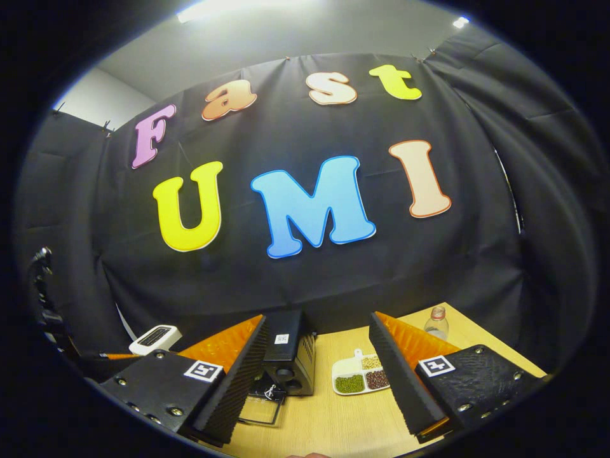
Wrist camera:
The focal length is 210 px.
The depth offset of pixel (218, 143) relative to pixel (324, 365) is 0.16m.
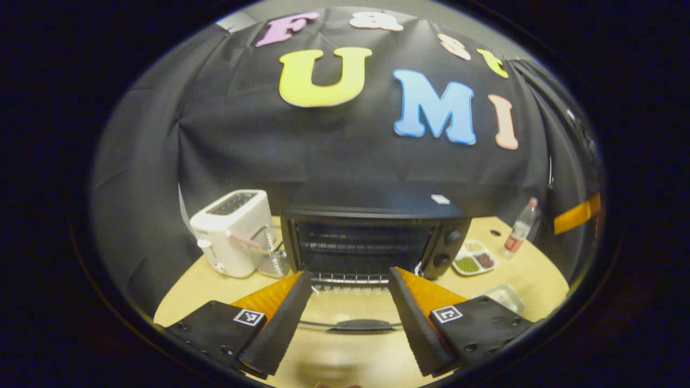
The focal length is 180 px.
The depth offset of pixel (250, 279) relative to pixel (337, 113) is -0.18m.
